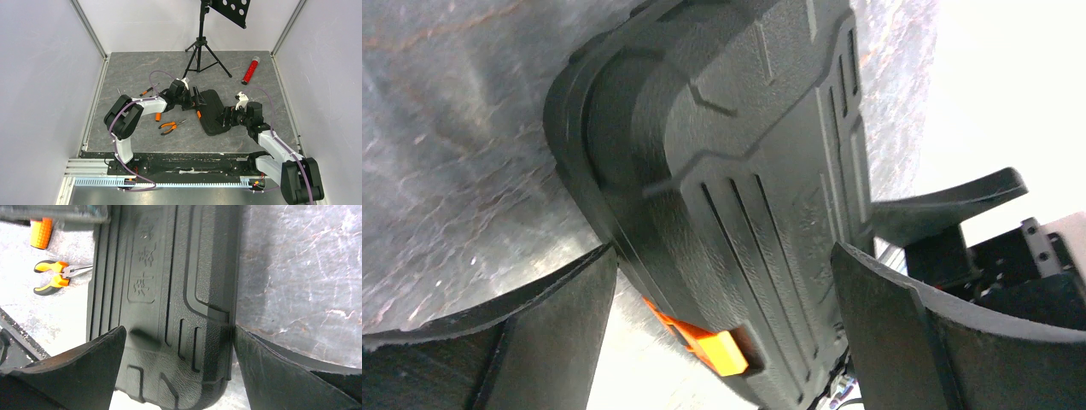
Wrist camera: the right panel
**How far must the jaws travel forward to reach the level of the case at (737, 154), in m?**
0.010 metres

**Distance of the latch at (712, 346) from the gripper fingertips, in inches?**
1.5 inches

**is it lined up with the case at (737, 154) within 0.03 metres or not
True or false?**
False

